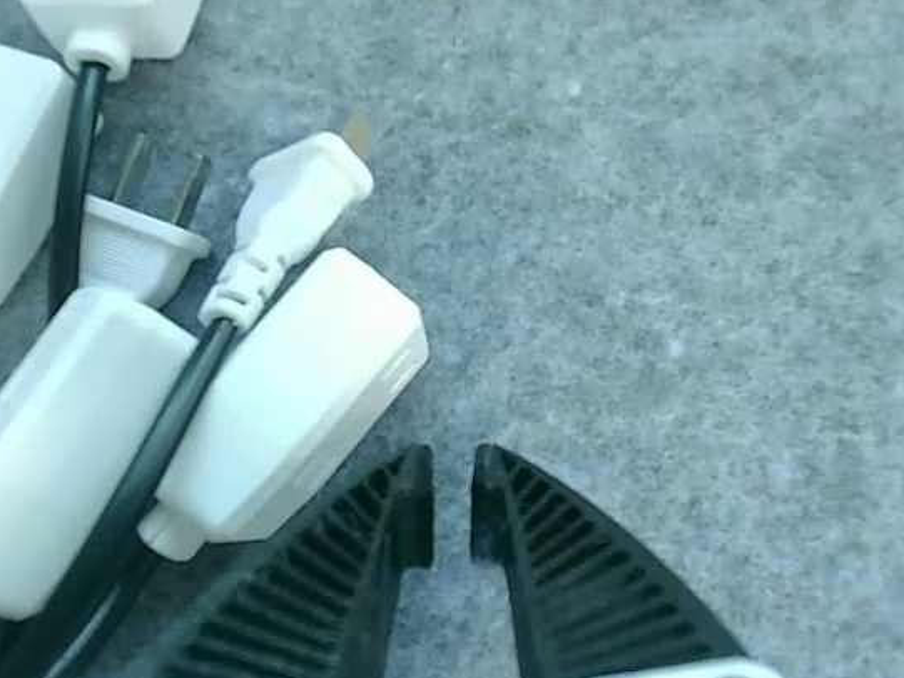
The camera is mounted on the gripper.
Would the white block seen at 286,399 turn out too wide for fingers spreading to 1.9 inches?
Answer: Nope
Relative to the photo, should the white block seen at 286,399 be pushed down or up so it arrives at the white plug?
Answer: up
